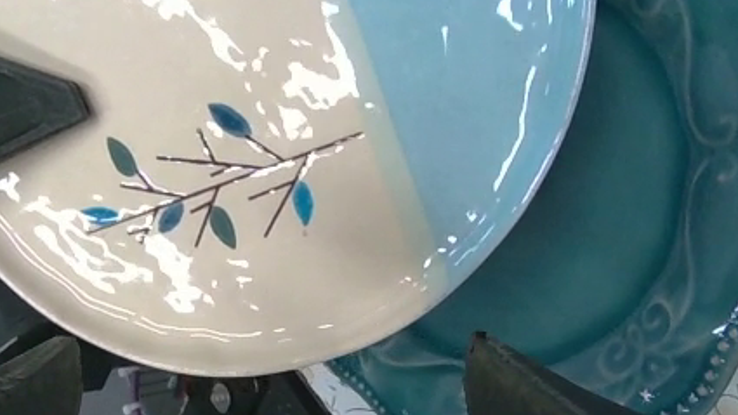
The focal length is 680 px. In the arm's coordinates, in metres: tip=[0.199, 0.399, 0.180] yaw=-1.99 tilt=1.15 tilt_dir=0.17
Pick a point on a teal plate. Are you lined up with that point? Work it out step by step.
Teal plate: pixel (650, 266)
Where the gripper would land if lowered straight down: (572, 321)
Gap right in the picture ~ 0.025 m
Gap up in the picture ~ 0.019 m
Picture right, in the arm's axes = (cos(yaw), sin(yaw)) = (cos(-1.99), sin(-1.99)) = (-0.407, -0.913)
Picture up, in the arm's axes = (-sin(yaw), cos(yaw)) = (0.913, -0.407)
Move = gap right * picture right + gap up * picture up = 0.025 * (-0.407, -0.913) + 0.019 * (0.913, -0.407) = (0.007, -0.031) m
Goal = tip + move = (0.199, 0.399) + (0.007, -0.031) = (0.206, 0.368) m
Distance to move = sqrt(0.007**2 + (-0.031)**2) = 0.032 m
Lined up (within 0.02 m)? 0.032 >= 0.02, so no
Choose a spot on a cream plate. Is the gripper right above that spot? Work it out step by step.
Cream plate: pixel (330, 63)
Where the gripper would land if lowered straight down: (572, 321)
Gap right in the picture ~ -0.018 m
Gap up in the picture ~ 0.074 m
Picture right, in the arm's axes = (cos(yaw), sin(yaw)) = (cos(-1.99), sin(-1.99)) = (-0.407, -0.913)
Picture up, in the arm's axes = (-sin(yaw), cos(yaw)) = (0.913, -0.407)
Move = gap right * picture right + gap up * picture up = -0.018 * (-0.407, -0.913) + 0.074 * (0.913, -0.407) = (0.075, -0.014) m
Goal = tip + move = (0.199, 0.399) + (0.075, -0.014) = (0.274, 0.385) m
Distance to move = sqrt(0.075**2 + (-0.014)**2) = 0.076 m
Lined up (within 0.02 m)? 0.076 >= 0.02, so no
